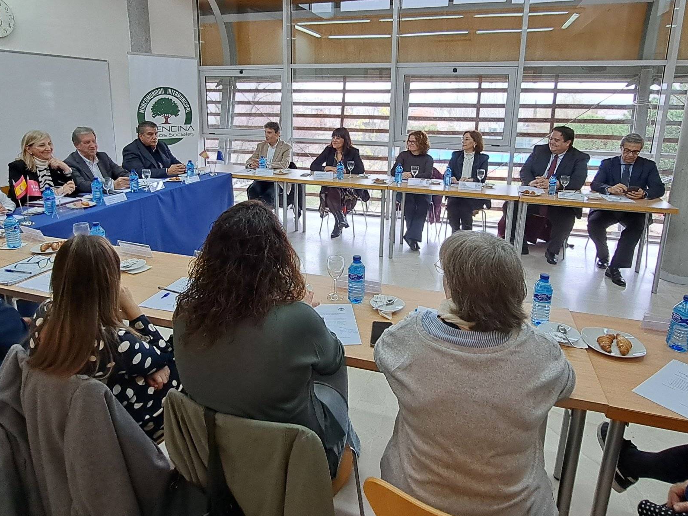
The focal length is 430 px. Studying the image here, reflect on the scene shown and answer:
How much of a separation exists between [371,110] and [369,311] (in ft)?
15.0

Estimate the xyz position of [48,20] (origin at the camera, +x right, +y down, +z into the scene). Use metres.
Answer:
(-3.18, -2.57, 4.41)

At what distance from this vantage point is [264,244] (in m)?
1.19

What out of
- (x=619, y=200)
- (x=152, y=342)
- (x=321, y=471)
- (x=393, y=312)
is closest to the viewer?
(x=321, y=471)

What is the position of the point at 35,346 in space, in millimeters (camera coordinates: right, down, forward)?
(-784, 213, 1159)

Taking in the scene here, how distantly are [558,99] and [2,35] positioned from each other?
6030mm

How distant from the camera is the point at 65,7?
4536mm

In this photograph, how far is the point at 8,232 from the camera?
7.78 feet

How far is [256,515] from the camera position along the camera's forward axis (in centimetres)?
118

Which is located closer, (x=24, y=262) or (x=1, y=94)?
(x=24, y=262)

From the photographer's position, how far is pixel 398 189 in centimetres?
438

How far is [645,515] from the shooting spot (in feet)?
4.54

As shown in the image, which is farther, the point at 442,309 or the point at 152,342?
the point at 152,342

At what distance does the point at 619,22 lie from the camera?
4.52 m

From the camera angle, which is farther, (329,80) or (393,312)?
(329,80)

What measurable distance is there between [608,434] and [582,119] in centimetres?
473

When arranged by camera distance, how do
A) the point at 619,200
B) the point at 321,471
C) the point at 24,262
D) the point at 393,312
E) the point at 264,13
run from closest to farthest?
the point at 321,471, the point at 393,312, the point at 24,262, the point at 619,200, the point at 264,13

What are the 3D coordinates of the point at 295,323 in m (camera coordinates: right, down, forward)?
(-0.12, 0.16, 1.16)

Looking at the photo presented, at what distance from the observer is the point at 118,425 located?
3.78ft

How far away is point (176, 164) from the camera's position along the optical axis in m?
4.61

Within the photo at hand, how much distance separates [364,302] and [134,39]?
17.8ft

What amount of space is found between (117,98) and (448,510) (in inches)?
231

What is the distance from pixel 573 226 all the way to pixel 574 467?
369 cm
